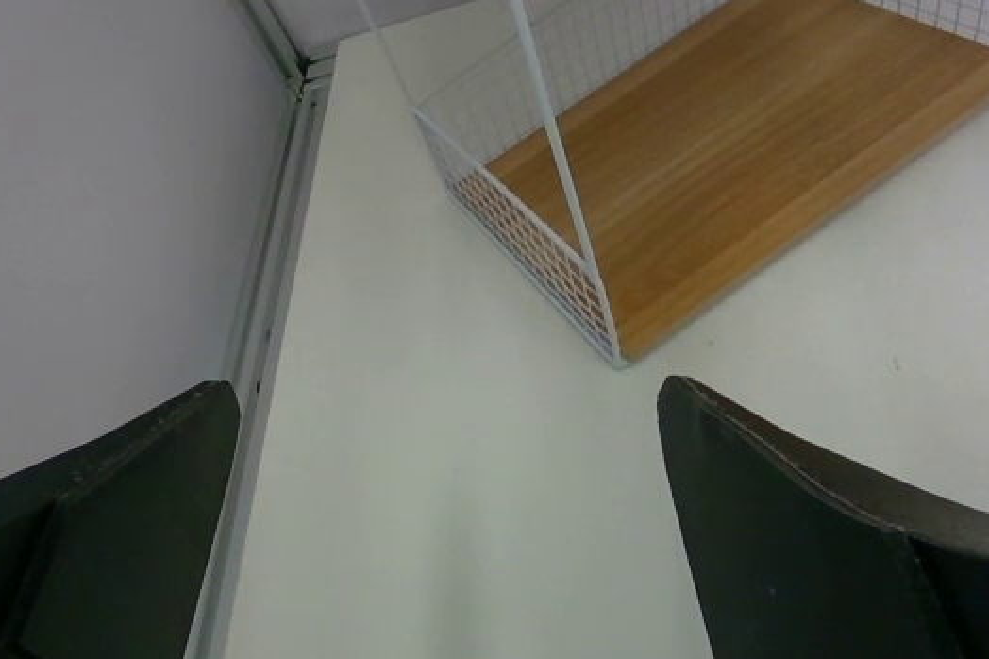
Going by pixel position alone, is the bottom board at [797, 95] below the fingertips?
No.
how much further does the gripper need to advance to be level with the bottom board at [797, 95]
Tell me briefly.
Around 31.6cm forward.
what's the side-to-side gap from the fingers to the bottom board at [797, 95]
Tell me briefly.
It's 22.0cm to the right.
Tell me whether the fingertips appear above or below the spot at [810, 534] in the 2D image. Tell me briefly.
The fingertips appear above the spot at [810, 534] in the 2D image.
